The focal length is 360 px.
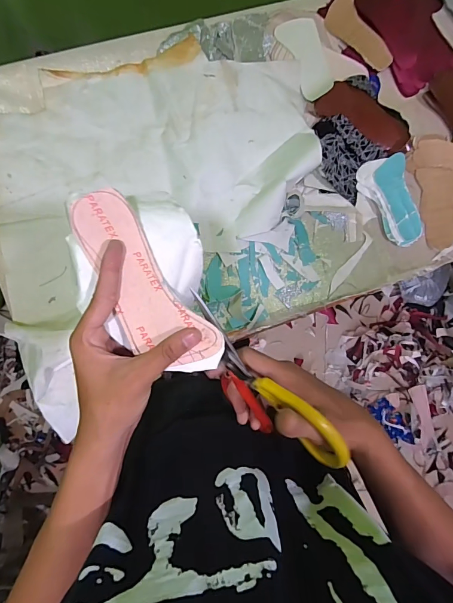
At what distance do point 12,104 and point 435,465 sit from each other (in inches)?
75.05

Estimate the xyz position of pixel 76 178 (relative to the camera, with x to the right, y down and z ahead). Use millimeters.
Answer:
(-271, -222, 647)

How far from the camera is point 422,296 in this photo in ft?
4.616

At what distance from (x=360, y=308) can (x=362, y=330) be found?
9.5 cm

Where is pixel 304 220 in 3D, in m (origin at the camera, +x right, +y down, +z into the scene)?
(0.152, -0.159, 0.699)

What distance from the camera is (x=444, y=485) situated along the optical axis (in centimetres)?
155.9

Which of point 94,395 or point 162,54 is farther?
point 162,54

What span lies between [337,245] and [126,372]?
561mm

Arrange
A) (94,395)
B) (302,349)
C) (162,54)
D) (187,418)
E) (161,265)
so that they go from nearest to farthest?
(94,395) < (161,265) < (187,418) < (162,54) < (302,349)

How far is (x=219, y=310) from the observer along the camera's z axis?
0.680 m

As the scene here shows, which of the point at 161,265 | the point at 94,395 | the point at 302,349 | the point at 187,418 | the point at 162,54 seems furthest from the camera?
the point at 302,349

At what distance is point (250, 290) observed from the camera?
692 mm

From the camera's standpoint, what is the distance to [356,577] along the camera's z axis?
22.1 centimetres

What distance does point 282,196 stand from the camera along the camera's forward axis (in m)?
0.658

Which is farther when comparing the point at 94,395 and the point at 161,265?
the point at 161,265

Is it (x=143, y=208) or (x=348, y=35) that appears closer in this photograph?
(x=143, y=208)

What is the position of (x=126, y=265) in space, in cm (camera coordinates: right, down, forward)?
(-8.5, -3.0, 30.4)

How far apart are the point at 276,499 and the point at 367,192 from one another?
2.026ft

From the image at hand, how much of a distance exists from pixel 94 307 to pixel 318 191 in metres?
0.552

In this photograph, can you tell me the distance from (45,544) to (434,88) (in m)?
0.969

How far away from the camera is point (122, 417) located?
288mm

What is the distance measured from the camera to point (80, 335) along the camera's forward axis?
0.285 m

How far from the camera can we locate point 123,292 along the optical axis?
0.304 metres
